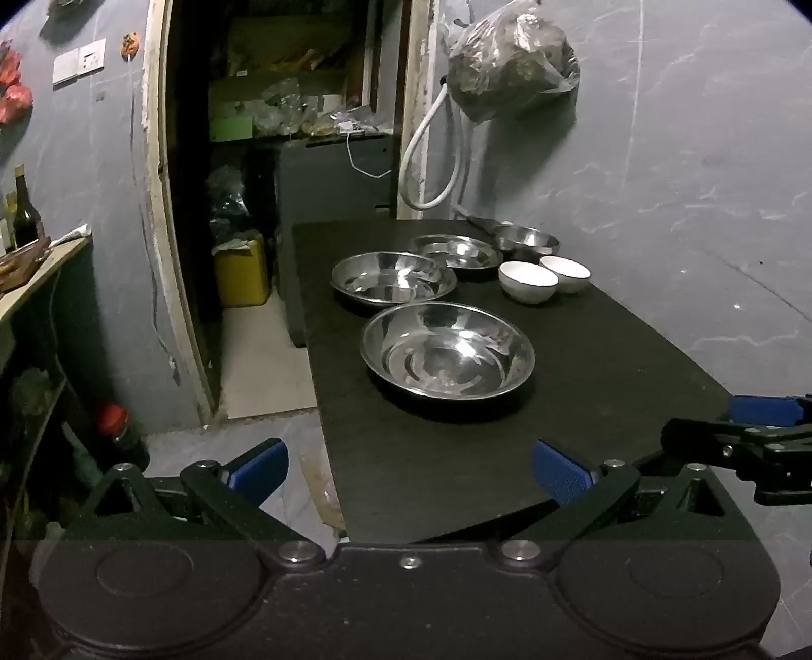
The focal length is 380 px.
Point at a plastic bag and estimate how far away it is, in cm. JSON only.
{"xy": [511, 60], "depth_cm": 50.5}
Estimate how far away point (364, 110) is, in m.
1.44
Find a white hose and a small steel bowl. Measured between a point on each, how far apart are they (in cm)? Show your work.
White hose: pixel (435, 104), depth ≈ 82.8 cm
Small steel bowl: pixel (373, 278), depth ≈ 52.1 cm
Gap across the image ≈ 53.8 cm
Depth gap = 82.8 - 52.1 = 30.7 cm
Distance = √(gap across the image² + depth gap²) = √(53.8² + 30.7²) = 61.9 cm
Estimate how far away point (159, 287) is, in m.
0.91
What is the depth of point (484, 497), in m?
0.25
